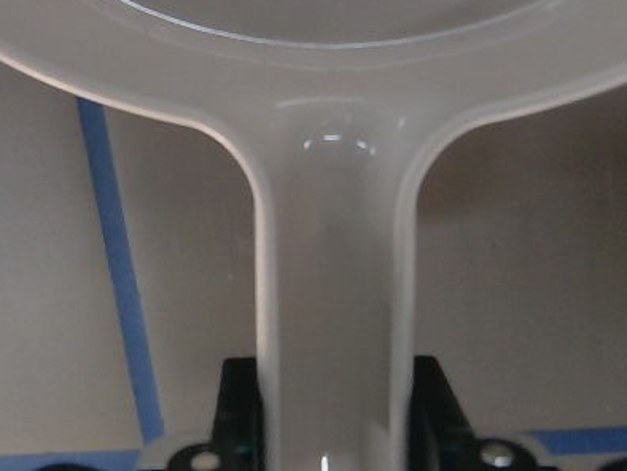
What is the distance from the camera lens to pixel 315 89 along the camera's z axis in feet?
0.513

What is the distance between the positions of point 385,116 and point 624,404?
6.91 inches

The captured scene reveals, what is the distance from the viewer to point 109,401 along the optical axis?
292 millimetres

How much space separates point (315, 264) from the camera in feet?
0.476

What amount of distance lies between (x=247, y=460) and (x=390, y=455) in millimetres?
33

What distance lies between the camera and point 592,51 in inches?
6.11

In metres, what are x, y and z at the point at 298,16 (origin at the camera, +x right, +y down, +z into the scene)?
(-0.004, -0.055, 0.188)

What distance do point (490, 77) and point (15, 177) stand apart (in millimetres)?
192

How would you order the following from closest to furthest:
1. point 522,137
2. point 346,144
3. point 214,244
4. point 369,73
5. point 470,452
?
1. point 470,452
2. point 346,144
3. point 369,73
4. point 522,137
5. point 214,244

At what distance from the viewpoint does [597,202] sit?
0.254 m

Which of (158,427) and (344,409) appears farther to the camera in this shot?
(158,427)

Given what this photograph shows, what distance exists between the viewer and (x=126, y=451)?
296mm

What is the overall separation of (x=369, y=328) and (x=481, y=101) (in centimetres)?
4.9

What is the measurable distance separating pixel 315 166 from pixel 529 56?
57 mm

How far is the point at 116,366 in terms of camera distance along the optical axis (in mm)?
289

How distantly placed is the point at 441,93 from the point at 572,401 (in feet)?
0.531

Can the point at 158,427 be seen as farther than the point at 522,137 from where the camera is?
Yes

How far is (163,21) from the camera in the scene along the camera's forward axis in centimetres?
18.7

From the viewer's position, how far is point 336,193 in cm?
14.6

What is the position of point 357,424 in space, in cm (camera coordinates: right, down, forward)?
(0.8, 3.7, 14.7)

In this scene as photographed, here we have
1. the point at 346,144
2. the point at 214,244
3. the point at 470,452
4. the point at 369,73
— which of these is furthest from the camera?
the point at 214,244

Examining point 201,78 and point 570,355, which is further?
point 570,355

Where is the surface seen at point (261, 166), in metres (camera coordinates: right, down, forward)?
(-0.010, -0.013, 0.145)
